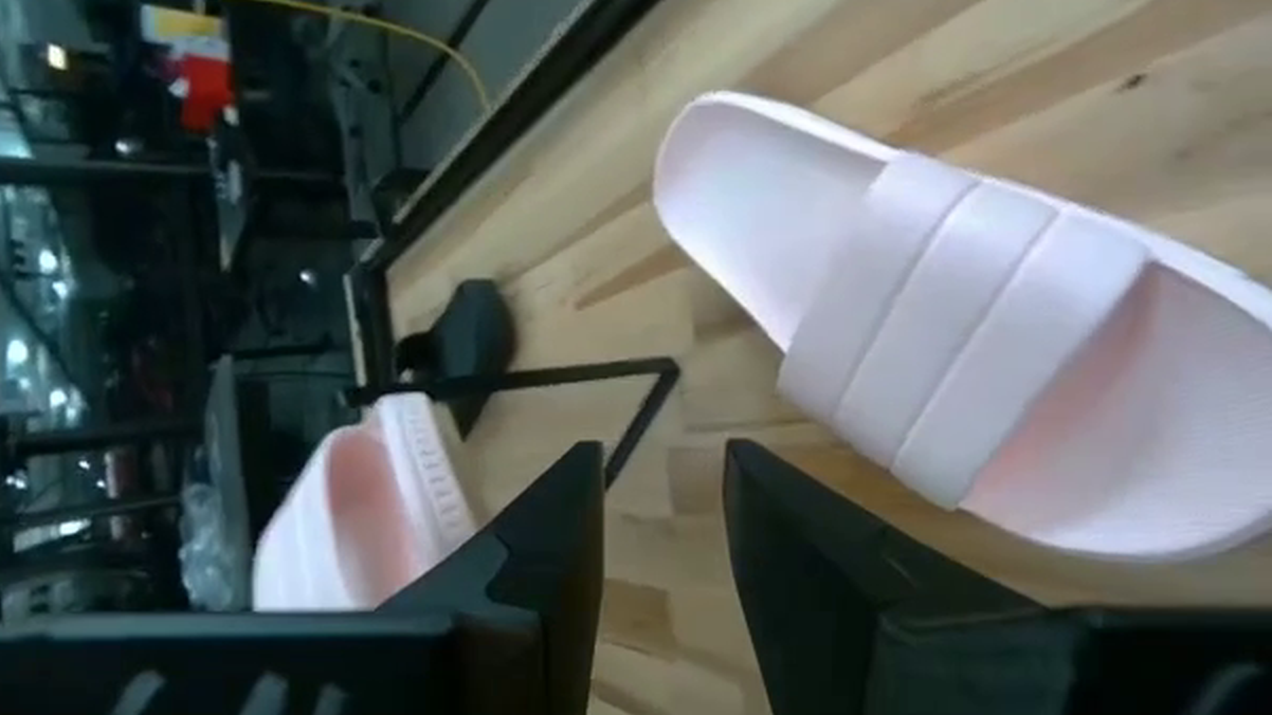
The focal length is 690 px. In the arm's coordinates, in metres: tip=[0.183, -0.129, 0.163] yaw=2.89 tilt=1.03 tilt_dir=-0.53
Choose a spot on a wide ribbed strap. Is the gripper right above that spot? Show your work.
Wide ribbed strap: at (978, 278)
Where the gripper would land: (1130, 382)
Gap right in the picture ≈ -0.022 m
Gap up in the picture ≈ 0.029 m
Picture right, in the arm's axes = (cos(yaw), sin(yaw)) = (cos(2.89), sin(2.89)) = (-0.969, 0.249)
Picture up, in the arm's axes = (-sin(yaw), cos(yaw)) = (-0.249, -0.969)
Move = gap right × picture right + gap up × picture up = -0.022 × (-0.969, 0.249) + 0.029 × (-0.249, -0.969) = (0.014, -0.034) m
New position = tip + move = (0.183, -0.129) + (0.014, -0.034) = (0.197, -0.163) m
Distance to move = √(0.014² + (-0.034)²) = 0.037 m
Lined up (within 0.02 m)? 0.037 ≥ 0.02, so no
